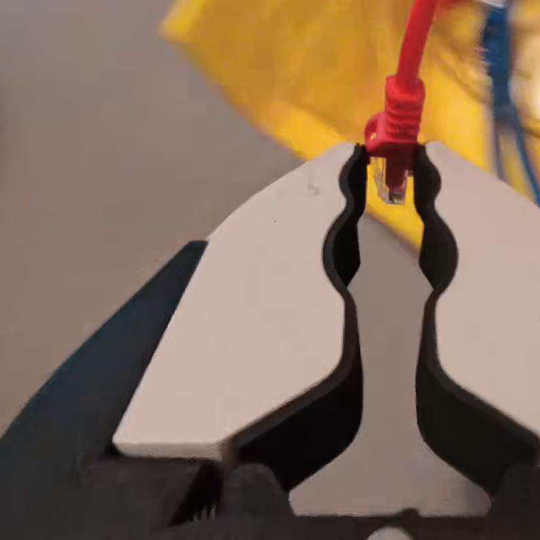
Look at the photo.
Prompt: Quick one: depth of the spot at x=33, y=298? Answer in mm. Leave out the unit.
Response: 400

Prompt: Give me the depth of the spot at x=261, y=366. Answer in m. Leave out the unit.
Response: 0.078

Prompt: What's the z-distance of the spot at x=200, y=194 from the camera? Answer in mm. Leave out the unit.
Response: 316

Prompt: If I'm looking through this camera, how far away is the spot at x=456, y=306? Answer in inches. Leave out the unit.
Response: 3.1

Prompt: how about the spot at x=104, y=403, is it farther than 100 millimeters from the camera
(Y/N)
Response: N.

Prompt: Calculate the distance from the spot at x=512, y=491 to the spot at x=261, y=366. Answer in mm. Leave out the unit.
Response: 35

